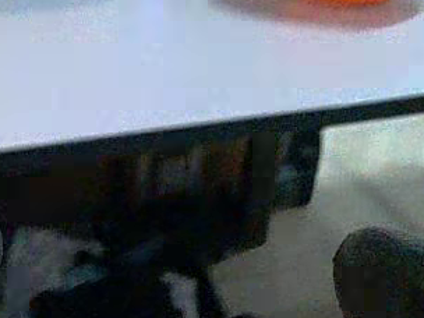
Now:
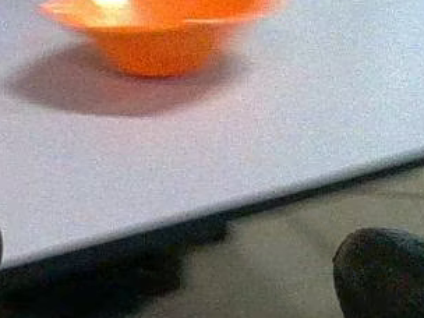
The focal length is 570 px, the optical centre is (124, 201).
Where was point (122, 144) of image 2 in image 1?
[350, 47]
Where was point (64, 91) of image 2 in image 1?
[274, 9]
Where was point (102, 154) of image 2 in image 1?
[337, 52]
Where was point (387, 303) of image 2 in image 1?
on the gripper
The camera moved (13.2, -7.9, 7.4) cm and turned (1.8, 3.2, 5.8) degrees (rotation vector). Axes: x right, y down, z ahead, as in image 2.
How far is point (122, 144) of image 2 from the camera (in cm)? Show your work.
Match in image 1: (350, 47)
Lens distortion: small
Without the rotation = (350, 47) rotated by (-1.8, -3.2, -5.8) degrees = (297, 49)
Parallax in x = 297 - 122 = 175 px
Pixels from centre = 297 - 124 = 173 px
Depth = (focal length * move right - pixels from centre * move ahead) / parallax = (570 * 13.2 - 173 * 7.4) / 175 = (7524 - 1280.2) / 175 = 6243.8 / 175 = 35.7 cm
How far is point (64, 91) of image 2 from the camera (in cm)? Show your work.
Match in image 1: (274, 9)
Lens distortion: small
Without the rotation = (274, 9) rotated by (-1.8, -3.2, -5.8) degrees = (220, 19)
Parallax in x = 220 - 64 = 156 px
Pixels from centre = 220 - 124 = 96 px
Depth = (focal length * move right - pixels from centre * move ahead) / parallax = (570 * 13.2 - 96 * 7.4) / 156 = (7524 - 710.4) / 156 = 6813.6 / 156 = 43.7 cm
